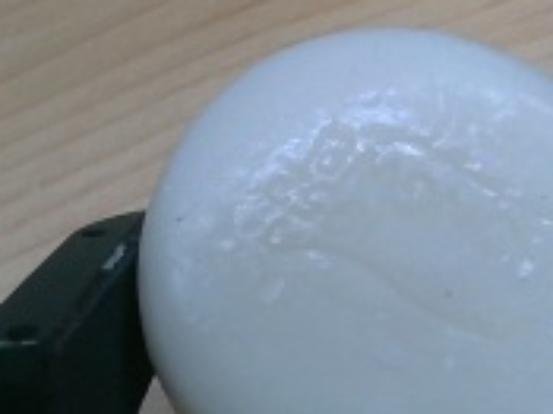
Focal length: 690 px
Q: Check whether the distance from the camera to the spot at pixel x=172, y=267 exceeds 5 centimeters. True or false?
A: true
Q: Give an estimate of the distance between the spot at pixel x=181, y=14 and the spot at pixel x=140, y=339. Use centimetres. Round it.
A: Measured in 3D, the distance from the spot at pixel x=181, y=14 to the spot at pixel x=140, y=339 is 10 centimeters.
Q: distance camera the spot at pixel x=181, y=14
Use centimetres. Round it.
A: The spot at pixel x=181, y=14 sits 17 centimeters from the camera.
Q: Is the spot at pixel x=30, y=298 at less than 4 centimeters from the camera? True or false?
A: false
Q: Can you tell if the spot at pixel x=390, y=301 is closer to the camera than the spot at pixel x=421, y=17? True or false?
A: true
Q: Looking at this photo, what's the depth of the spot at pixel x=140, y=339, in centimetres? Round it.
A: Along the camera's viewing axis, the spot at pixel x=140, y=339 is 9 centimeters out.
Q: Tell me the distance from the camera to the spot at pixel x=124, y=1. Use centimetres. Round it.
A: The range from the camera to the spot at pixel x=124, y=1 is 17 centimeters.
